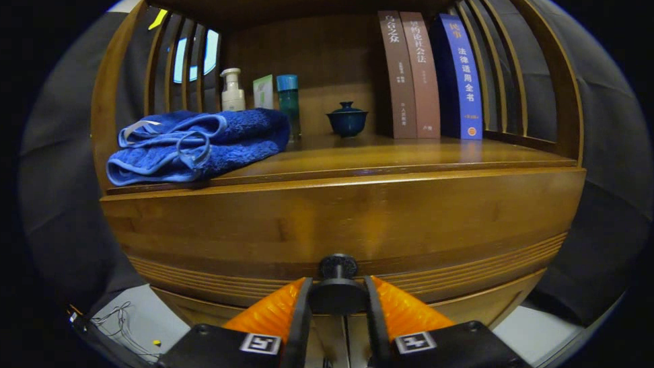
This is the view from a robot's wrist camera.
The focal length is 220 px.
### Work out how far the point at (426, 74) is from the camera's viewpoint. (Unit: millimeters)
~269 mm.

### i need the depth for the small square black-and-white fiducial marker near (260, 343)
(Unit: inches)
~2.2 in.

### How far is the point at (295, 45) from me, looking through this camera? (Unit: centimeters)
~40.2 cm.

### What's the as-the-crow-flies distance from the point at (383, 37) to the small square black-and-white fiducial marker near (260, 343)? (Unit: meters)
~0.399 m.

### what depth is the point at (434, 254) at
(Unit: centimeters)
~13.5 cm.

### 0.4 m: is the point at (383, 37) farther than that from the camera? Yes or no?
No.

